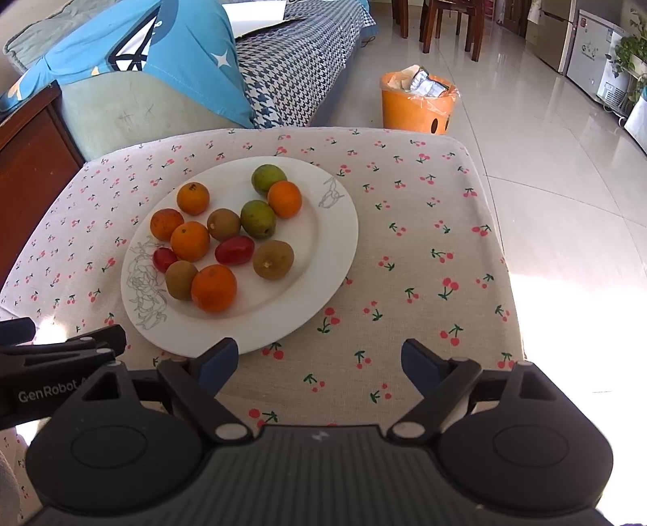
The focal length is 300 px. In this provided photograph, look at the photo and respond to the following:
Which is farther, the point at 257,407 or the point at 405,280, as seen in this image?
the point at 405,280

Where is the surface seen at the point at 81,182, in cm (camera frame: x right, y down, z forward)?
(-37.0, -14.0, 34.7)

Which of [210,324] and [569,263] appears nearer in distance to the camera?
[210,324]

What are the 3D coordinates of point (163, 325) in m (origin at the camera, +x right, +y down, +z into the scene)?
(-0.110, 0.038, 0.193)

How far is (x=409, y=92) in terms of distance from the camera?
1.872 ft

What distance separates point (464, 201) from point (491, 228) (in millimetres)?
38

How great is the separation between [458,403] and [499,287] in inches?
6.48

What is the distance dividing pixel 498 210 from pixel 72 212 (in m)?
0.89

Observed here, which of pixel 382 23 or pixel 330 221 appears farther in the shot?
pixel 382 23

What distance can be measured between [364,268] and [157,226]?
17.5 centimetres

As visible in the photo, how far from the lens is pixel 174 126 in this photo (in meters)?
0.34

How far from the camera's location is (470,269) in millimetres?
207

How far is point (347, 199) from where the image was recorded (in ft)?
0.78

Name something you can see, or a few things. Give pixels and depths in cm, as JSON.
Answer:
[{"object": "plate", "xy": [324, 251], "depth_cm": 21.7}, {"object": "orange bin", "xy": [419, 103], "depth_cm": 56.9}]

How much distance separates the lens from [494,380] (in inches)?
2.90

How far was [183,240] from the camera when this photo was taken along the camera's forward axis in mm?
217

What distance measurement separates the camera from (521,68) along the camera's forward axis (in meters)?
1.49

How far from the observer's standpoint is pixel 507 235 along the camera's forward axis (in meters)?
0.62
